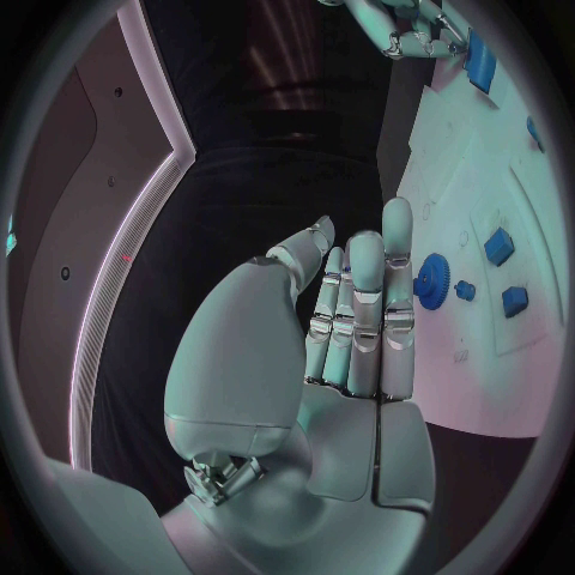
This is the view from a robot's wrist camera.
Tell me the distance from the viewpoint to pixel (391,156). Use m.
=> around 0.373 m
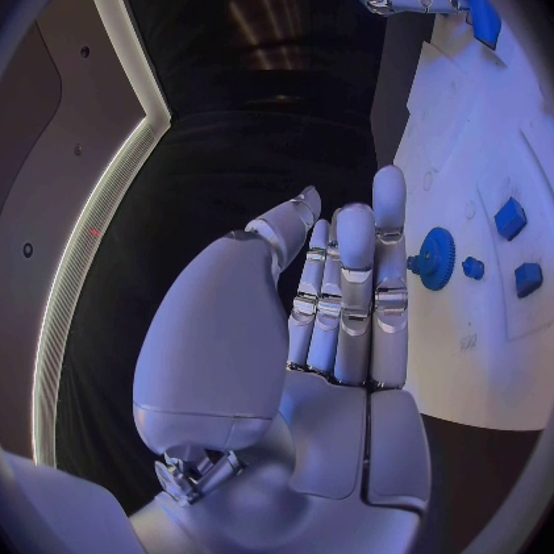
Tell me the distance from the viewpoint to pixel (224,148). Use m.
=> around 0.956 m
